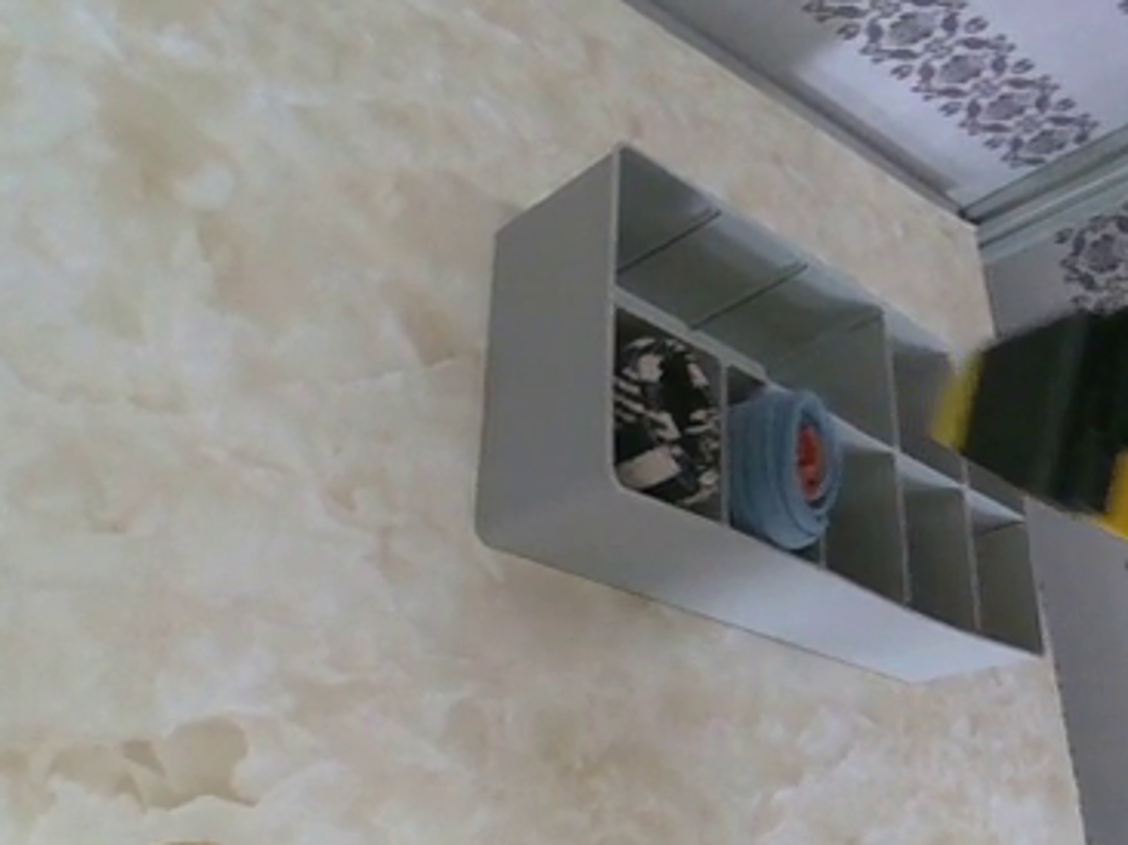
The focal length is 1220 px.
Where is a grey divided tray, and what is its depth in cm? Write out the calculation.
Pixel: (827, 337)
Edges: (712, 615), (825, 269)
Apparent size = sqrt((825 - 712)^2 + (615 - 269)^2) = 364 px
Real size: about 17.7 cm
Distance = focal length * real size / apparent size = 1220 * 17.7 / 364 = 59.3 cm
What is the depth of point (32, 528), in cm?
35.7
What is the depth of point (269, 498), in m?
0.418
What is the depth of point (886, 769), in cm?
62.7
